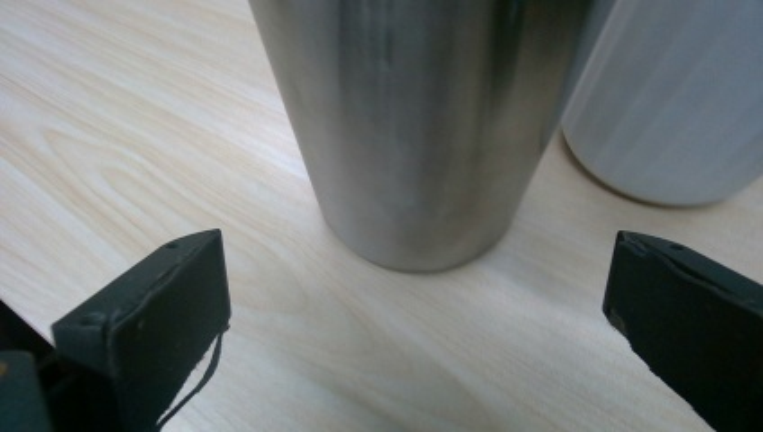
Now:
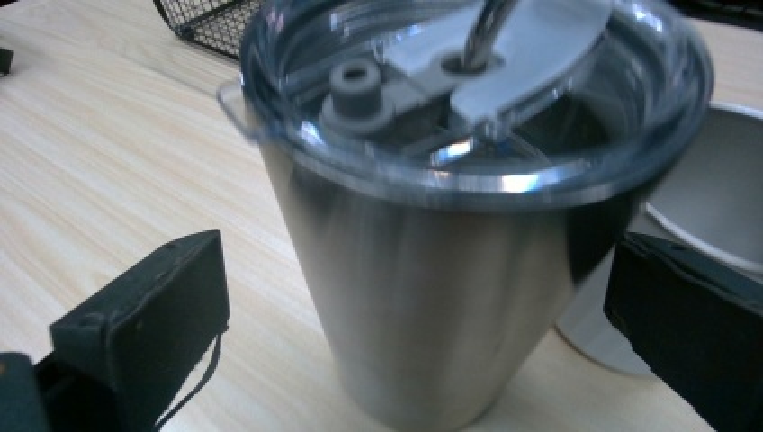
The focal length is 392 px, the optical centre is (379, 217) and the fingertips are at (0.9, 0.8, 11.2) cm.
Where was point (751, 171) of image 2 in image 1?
out of view
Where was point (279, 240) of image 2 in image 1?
[268, 95]
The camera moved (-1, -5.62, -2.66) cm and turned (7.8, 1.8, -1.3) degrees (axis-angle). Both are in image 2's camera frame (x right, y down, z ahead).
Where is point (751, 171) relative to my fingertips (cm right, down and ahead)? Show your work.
Same point in image 1: out of view, so can't triangulate
Depth by eye ~ 16.7 cm
Right of the camera ~ 16.0 cm
Down from the camera ~ -1.9 cm
Offset = (right, down, depth) - fingertips = (16.0, -1.9, 16.7) - (0.9, 0.8, 11.2) = (15.1, -2.7, 5.5) cm
Would the fingertips close on that exact spot? no
